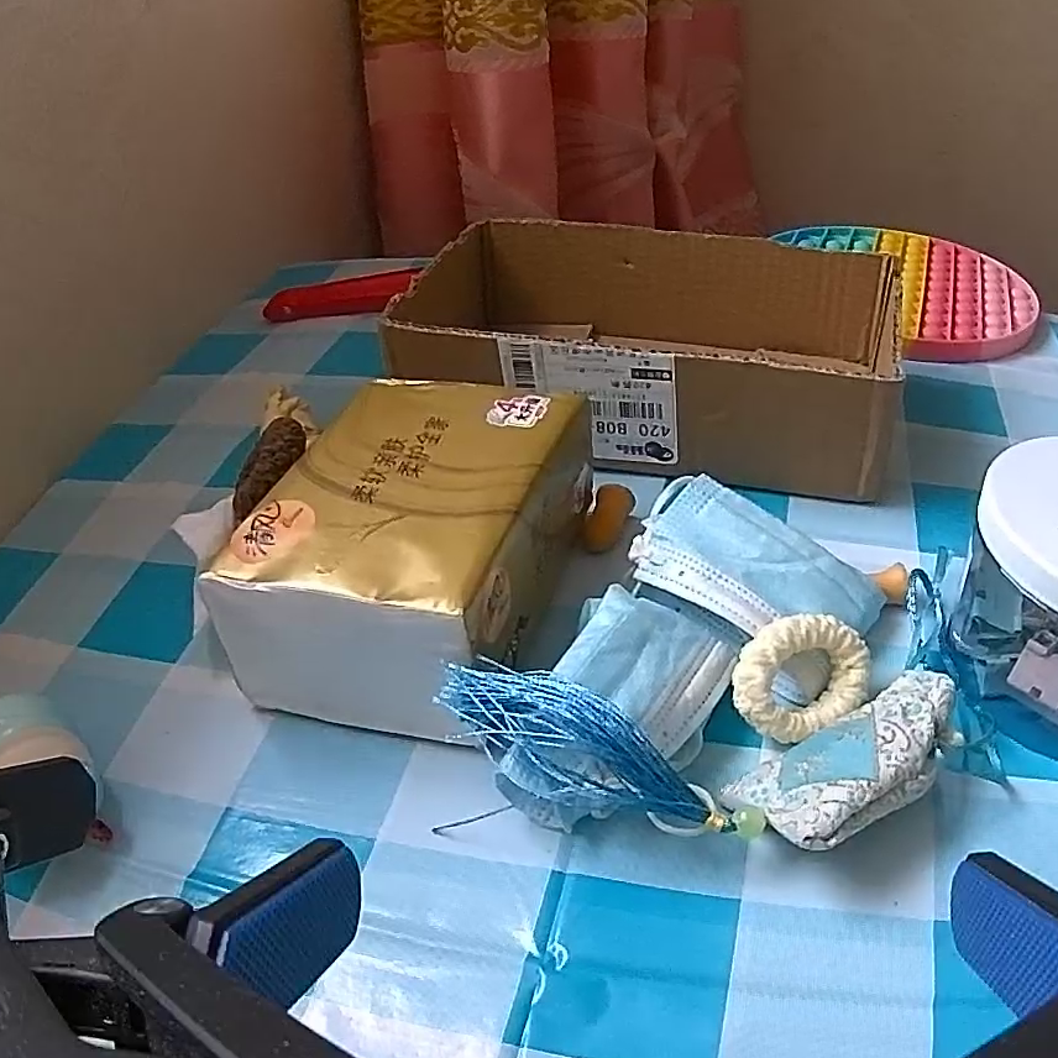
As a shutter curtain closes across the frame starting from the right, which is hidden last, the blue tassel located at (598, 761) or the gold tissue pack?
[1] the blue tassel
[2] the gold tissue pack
[2] the gold tissue pack
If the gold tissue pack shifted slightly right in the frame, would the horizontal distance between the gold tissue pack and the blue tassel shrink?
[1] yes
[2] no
[1] yes
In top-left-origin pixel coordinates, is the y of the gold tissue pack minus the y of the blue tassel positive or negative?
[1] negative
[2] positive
[1] negative
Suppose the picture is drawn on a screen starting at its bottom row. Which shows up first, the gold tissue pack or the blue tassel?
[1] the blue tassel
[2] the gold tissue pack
[1] the blue tassel
